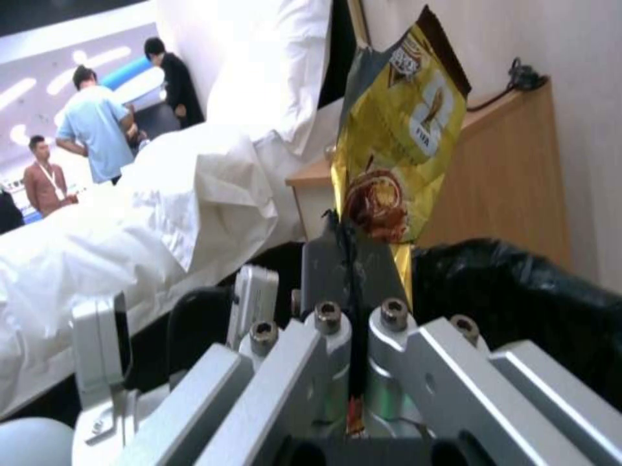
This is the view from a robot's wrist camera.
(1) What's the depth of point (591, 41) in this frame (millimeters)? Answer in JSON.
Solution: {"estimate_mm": 504}
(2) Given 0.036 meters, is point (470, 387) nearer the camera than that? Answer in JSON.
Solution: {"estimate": false}
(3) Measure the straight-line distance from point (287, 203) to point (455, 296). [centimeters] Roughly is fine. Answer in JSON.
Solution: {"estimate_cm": 55}
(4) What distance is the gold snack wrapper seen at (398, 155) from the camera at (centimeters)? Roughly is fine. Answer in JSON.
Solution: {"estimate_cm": 14}
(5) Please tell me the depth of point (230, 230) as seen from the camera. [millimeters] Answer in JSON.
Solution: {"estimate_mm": 673}
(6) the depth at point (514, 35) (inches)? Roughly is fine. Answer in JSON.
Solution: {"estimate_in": 23}
